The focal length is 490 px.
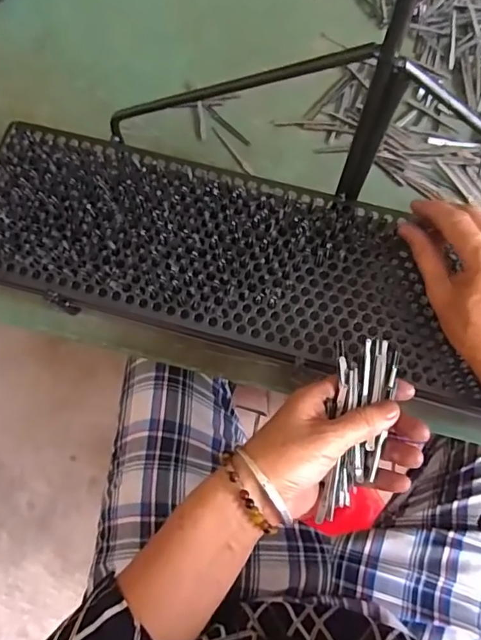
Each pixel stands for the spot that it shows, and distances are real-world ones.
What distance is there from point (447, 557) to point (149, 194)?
0.43 metres

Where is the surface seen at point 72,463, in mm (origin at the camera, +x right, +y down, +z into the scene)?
(-360, 308, 1089)

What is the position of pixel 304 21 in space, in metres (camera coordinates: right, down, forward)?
(0.072, -0.332, 0.537)

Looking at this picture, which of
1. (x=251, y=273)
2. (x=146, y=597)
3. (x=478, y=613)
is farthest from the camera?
(x=478, y=613)

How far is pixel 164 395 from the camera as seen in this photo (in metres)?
0.53

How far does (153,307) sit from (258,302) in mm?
85

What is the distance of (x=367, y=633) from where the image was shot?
0.40 metres

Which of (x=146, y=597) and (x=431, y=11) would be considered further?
(x=431, y=11)

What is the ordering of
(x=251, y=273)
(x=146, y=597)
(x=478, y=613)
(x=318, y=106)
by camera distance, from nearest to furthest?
(x=146, y=597) → (x=251, y=273) → (x=478, y=613) → (x=318, y=106)

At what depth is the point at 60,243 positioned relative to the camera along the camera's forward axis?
416 mm

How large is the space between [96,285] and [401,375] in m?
0.26

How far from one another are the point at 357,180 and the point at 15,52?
402mm

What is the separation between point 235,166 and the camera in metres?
0.50

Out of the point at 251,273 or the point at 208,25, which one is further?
the point at 208,25

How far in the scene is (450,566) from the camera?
1.500 feet

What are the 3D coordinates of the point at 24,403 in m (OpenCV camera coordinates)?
(-0.466, 0.180, 1.095)

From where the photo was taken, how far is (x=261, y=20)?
53.7cm

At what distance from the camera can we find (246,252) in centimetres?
40.2

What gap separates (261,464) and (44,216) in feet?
0.90

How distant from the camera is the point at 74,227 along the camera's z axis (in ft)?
1.37

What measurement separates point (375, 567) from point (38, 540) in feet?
2.77

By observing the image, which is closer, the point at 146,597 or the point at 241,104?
the point at 146,597

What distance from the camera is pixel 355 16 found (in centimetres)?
53.4
